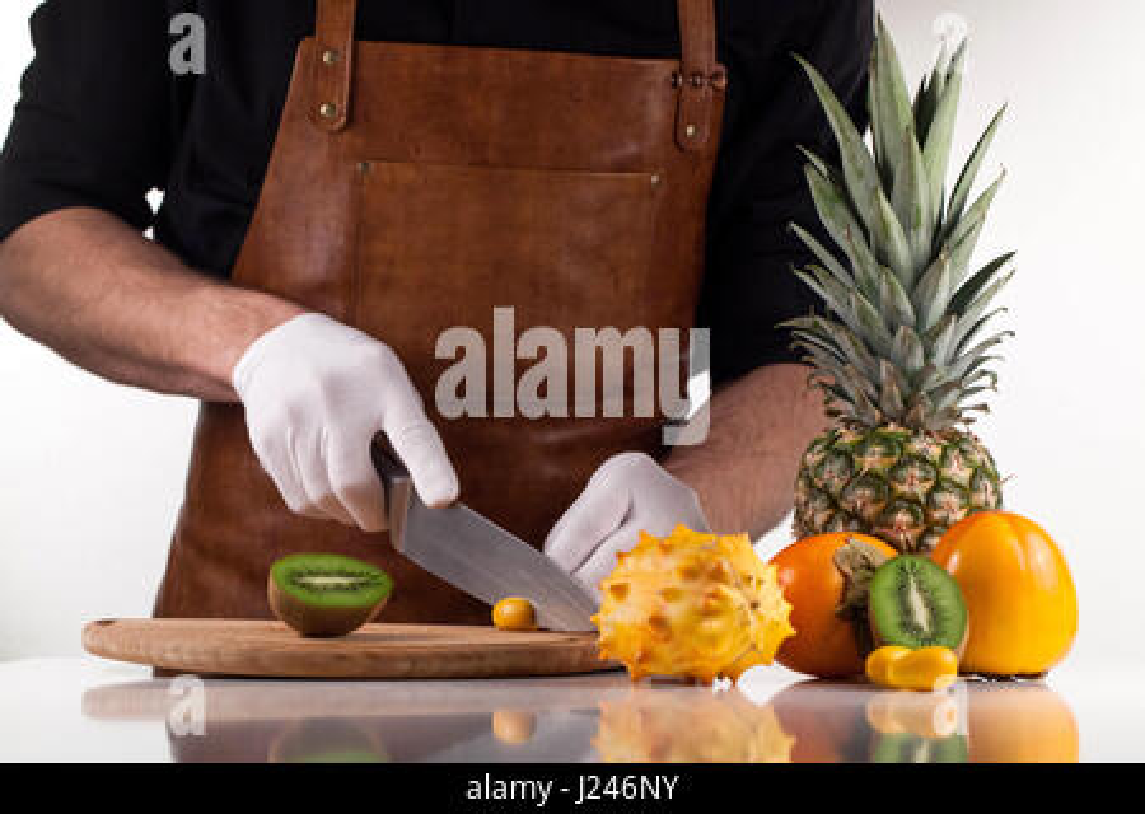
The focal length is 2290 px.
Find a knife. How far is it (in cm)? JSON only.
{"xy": [479, 553], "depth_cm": 119.4}
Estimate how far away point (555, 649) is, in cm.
110.1
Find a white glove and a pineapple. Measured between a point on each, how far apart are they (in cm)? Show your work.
White glove: at (337, 420), depth ≈ 124.7 cm
Pineapple: at (896, 316), depth ≈ 128.3 cm
Offset in the image plane ≈ 31.6 cm
Depth offset = 128.3 − 124.7 = 3.6 cm
Distance = √(offset in the image plane² + depth offset²) = √(31.6² + 3.6²) = 31.8 cm
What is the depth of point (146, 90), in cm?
142.8
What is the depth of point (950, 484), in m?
1.254
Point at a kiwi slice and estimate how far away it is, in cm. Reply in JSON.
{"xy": [326, 593], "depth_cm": 112.6}
